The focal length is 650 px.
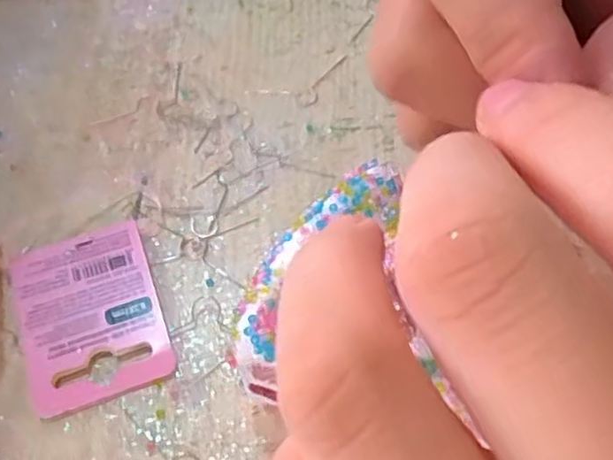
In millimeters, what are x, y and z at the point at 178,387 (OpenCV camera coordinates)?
(-39, 48, 197)

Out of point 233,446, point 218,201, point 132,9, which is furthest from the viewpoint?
point 132,9

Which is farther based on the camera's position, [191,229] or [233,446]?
[191,229]

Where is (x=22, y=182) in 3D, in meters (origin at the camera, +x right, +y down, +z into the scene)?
(-0.110, -0.018, 0.246)

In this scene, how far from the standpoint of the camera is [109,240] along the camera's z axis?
0.222 meters

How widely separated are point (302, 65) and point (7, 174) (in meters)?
0.128

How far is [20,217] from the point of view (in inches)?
9.24

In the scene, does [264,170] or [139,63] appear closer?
[264,170]

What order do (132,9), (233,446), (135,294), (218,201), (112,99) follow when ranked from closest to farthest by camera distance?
(233,446), (135,294), (218,201), (112,99), (132,9)

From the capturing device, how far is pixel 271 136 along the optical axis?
25.3cm

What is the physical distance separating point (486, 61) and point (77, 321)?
15.3cm

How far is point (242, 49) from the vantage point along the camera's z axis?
281 mm

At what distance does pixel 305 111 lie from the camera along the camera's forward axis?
10.24 inches

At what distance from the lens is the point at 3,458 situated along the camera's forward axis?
18.6 cm

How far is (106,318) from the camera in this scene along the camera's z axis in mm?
207

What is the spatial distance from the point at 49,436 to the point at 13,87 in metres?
0.155

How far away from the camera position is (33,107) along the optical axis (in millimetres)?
266

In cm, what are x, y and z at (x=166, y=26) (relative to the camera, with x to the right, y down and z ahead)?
(-6.4, -9.2, 29.1)

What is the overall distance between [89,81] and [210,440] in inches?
6.42

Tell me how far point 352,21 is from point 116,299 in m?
0.161

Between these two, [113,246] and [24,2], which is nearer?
[113,246]

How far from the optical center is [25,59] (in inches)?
11.08

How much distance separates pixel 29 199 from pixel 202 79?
0.086 metres
